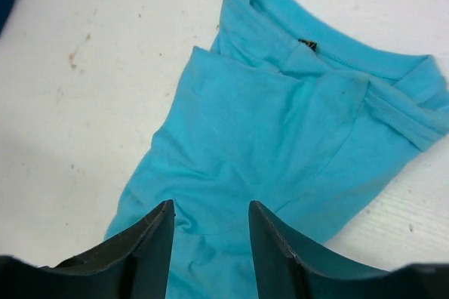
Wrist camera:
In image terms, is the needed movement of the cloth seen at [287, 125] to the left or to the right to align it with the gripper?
left
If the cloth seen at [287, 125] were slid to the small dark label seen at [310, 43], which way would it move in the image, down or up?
up
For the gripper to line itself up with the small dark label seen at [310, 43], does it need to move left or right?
right
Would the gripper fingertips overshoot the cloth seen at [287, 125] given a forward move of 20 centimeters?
yes
